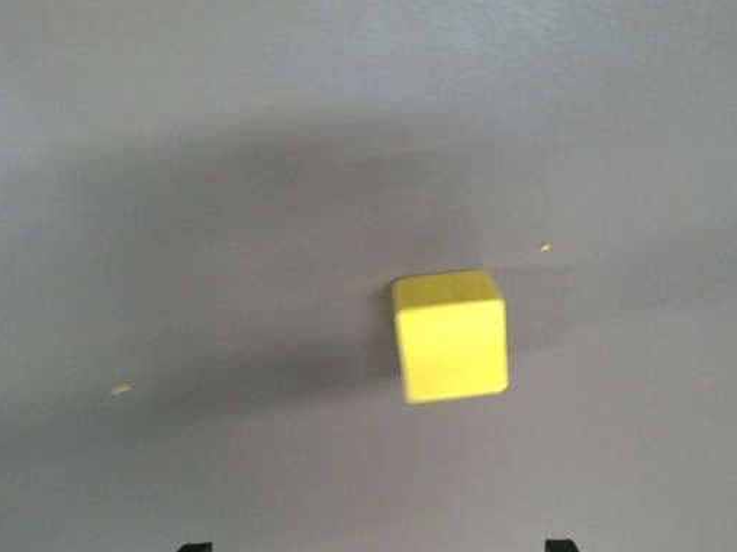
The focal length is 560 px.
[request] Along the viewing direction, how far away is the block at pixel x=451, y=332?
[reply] Close to 255 mm.
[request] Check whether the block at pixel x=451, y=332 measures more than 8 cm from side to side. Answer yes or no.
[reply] No.
